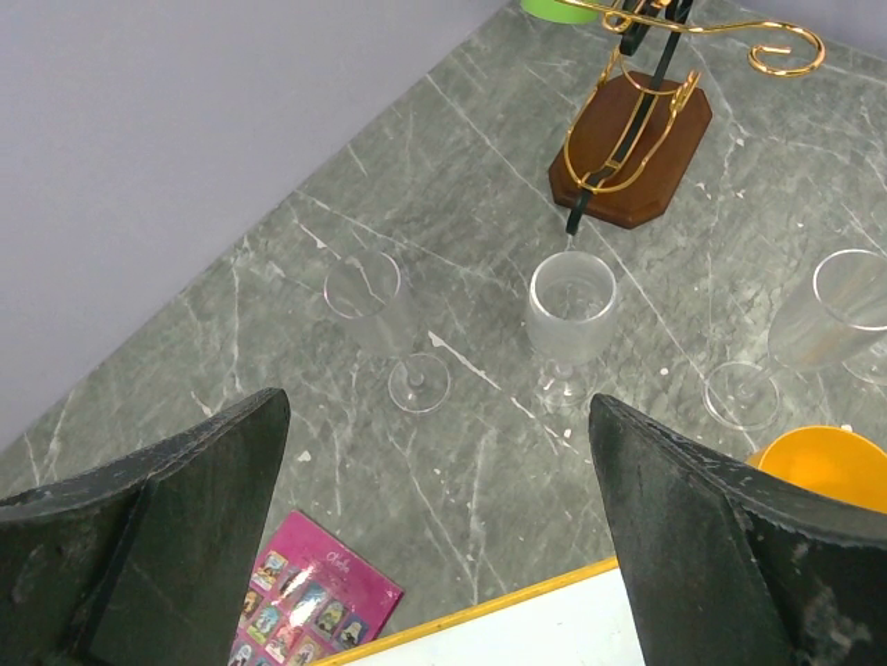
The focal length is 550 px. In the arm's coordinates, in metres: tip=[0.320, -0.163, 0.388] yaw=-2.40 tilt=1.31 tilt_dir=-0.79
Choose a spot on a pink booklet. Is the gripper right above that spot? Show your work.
Pink booklet: at (319, 602)
Going straight down, the gripper lands at: (515, 533)
Offset right in the image ≈ -0.177 m
Offset up in the image ≈ -0.058 m
Image right, in the arm's axes = (cos(yaw), sin(yaw)) = (cos(-2.40), sin(-2.40)) = (-0.737, -0.675)
Image up, in the arm's axes = (-sin(yaw), cos(yaw)) = (0.675, -0.737)
Move = offset right · image right + offset up · image up = -0.177 · (-0.737, -0.675) + (-0.058) · (0.675, -0.737) = (0.091, 0.162) m
New position = tip + move = (0.320, -0.163) + (0.091, 0.162) = (0.411, -0.001) m
Distance to move = √(0.091² + 0.162²) = 0.186 m
Lined up (within 0.02 m)? 0.186 ≥ 0.02, so no
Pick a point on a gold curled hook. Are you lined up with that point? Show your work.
Gold curled hook: at (627, 20)
Going straight down, the gripper lands at: (515, 533)
Offset right in the image ≈ 0.110 m
Offset up in the image ≈ 0.327 m
Image right, in the arm's axes = (cos(yaw), sin(yaw)) = (cos(-2.40), sin(-2.40)) = (-0.737, -0.675)
Image up, in the arm's axes = (-sin(yaw), cos(yaw)) = (0.675, -0.737)
Move = offset right · image right + offset up · image up = 0.110 · (-0.737, -0.675) + 0.327 · (0.675, -0.737) = (0.140, -0.315) m
New position = tip + move = (0.320, -0.163) + (0.140, -0.315) = (0.460, -0.478) m
Distance to move = √(0.140² + (-0.315)²) = 0.345 m
Lined up (within 0.02 m)? 0.345 ≥ 0.02, so no
